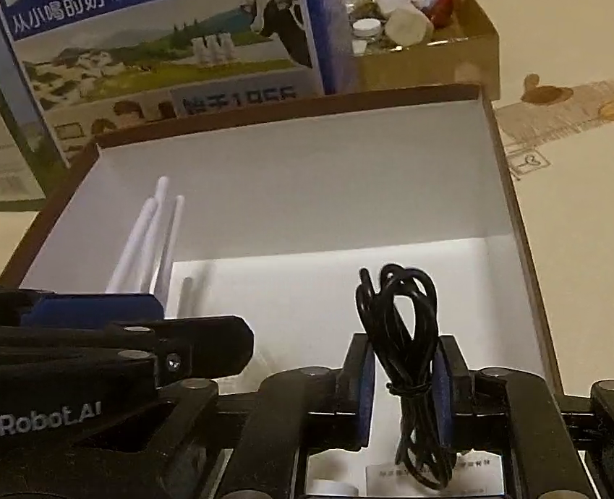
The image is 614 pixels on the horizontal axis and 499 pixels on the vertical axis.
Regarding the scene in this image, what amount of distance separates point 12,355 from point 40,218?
218 millimetres

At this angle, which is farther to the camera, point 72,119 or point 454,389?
point 72,119

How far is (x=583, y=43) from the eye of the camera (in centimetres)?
51.7

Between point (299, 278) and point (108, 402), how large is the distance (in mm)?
267

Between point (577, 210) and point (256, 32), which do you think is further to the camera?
point (577, 210)

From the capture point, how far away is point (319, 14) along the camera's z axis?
286 millimetres

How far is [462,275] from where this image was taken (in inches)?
13.09

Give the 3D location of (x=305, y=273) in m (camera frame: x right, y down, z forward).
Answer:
(-0.001, 0.016, 0.367)

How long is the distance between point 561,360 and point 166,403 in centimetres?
25.7

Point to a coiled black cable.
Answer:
[406, 340]

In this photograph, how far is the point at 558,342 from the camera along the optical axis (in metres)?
0.289

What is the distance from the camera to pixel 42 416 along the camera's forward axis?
88mm

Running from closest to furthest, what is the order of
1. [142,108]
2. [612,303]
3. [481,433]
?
1. [481,433]
2. [612,303]
3. [142,108]

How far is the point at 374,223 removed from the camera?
351 millimetres

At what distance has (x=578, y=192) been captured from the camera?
0.365 m

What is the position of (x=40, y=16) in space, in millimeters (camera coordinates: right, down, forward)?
(-183, -147, 303)

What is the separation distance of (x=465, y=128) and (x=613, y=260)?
140 mm

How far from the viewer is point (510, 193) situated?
0.695 ft
